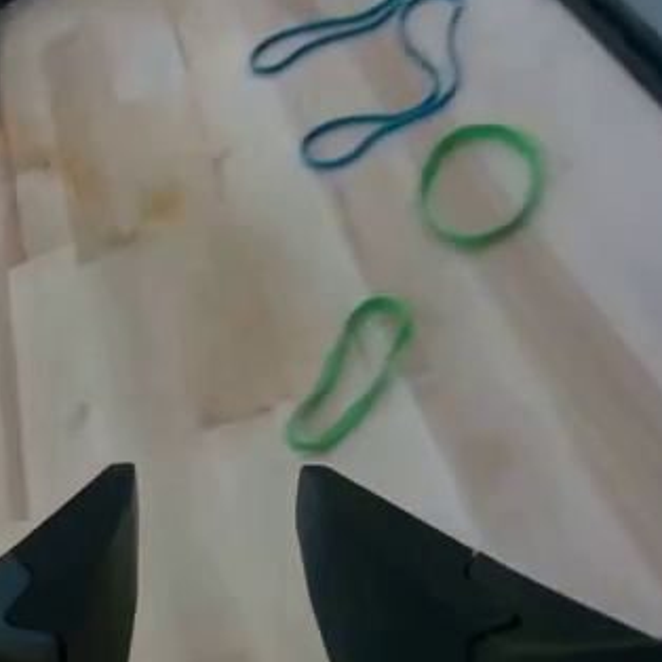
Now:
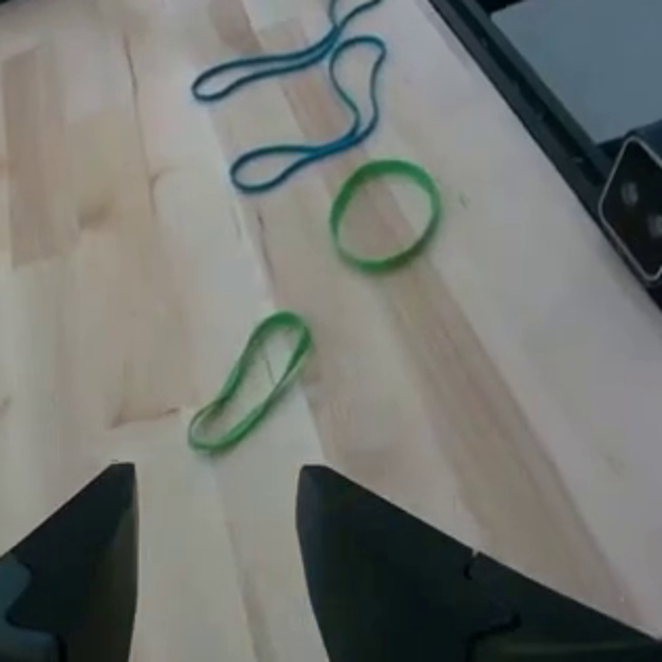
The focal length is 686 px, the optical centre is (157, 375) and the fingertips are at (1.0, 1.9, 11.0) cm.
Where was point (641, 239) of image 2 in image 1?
out of view
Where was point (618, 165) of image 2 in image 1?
out of view
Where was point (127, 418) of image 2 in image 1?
[217, 419]
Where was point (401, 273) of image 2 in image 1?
[504, 247]
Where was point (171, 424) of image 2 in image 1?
[266, 423]
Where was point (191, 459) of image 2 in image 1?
[292, 459]
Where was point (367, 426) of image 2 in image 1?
[480, 416]
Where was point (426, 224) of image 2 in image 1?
[527, 192]
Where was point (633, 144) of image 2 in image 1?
out of view
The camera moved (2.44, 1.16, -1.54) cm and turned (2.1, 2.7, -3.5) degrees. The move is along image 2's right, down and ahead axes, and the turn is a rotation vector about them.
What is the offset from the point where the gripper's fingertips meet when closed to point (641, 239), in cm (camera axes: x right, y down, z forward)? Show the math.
Same point in image 1: out of view, so can't triangulate
Depth ≈ 25.6 cm
Right of the camera ≈ 18.3 cm
Down from the camera ≈ -5.2 cm
From the fingertips = (right, down, depth) - fingertips = (18.3, -5.2, 25.6) - (1.0, 1.9, 11.0) = (17.3, -7.1, 14.6) cm
Between the fingers? no
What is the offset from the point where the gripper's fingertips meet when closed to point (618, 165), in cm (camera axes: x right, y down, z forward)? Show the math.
Same point in image 1: out of view, so can't triangulate
Depth ≈ 25.7 cm
Right of the camera ≈ 17.5 cm
Down from the camera ≈ -8.0 cm
From the fingertips = (right, down, depth) - fingertips = (17.5, -8.0, 25.7) - (1.0, 1.9, 11.0) = (16.5, -9.9, 14.7) cm
Between the fingers? no
